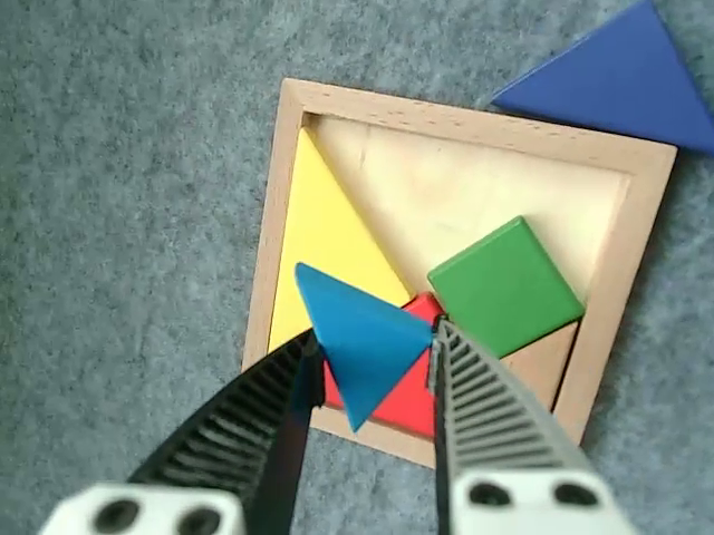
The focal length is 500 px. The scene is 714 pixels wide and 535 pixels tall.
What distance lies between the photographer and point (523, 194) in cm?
16.0

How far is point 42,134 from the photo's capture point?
0.215m

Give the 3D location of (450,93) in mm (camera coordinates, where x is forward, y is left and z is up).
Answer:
(162, -30, 56)

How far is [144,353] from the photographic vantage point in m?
0.220

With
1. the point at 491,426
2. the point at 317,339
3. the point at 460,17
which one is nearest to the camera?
the point at 491,426

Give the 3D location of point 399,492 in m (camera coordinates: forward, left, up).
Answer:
(0.195, -0.017, -0.087)

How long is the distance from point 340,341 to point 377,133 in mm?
82

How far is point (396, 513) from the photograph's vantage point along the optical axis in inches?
7.76

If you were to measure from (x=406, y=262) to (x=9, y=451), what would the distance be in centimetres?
23.4

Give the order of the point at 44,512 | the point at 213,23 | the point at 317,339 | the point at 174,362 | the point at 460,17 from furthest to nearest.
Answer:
the point at 44,512 > the point at 174,362 > the point at 213,23 > the point at 460,17 > the point at 317,339

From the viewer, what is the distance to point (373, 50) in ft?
0.548

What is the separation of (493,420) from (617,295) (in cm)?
8.4

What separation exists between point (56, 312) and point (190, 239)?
0.271ft

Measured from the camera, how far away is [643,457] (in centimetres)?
16.6

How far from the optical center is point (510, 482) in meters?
0.074

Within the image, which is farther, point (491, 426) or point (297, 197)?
point (297, 197)

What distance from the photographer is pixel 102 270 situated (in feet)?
0.717

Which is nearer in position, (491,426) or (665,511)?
(491,426)

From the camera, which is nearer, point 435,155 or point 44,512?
point 435,155

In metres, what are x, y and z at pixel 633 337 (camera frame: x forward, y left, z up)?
(0.160, -0.087, -0.022)

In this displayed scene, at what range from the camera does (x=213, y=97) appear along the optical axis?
0.615ft

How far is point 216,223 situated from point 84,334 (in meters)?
0.089
